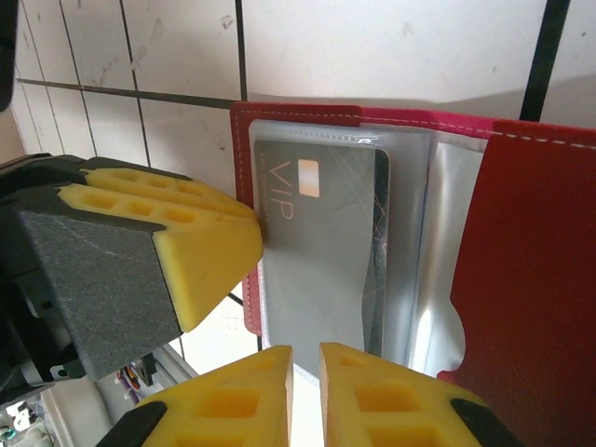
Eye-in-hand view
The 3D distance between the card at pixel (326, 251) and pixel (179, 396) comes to 2.5 inches.
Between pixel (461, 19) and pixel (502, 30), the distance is 0.4 inches.
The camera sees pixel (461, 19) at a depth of 3.2 inches.
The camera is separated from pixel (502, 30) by 3.0 inches.
